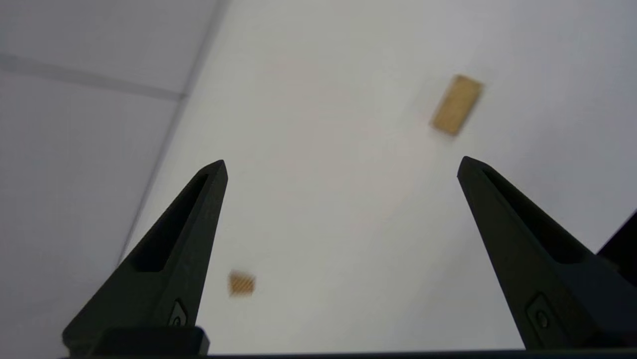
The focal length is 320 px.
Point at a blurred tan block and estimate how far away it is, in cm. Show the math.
Pixel: (457, 105)
Edges: (442, 132), (471, 77)
Size in the image = √((471 - 442)² + (132 - 77)²) = 62 px
True size ≈ 6.2 cm
Distance = focal length × true size / size in the image = 320 × 6.2 / 62 = 32.0 cm
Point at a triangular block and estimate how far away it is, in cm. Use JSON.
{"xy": [242, 283], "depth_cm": 49.8}
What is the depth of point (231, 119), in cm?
48.8
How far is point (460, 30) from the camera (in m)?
0.36
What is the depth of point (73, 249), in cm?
50.0
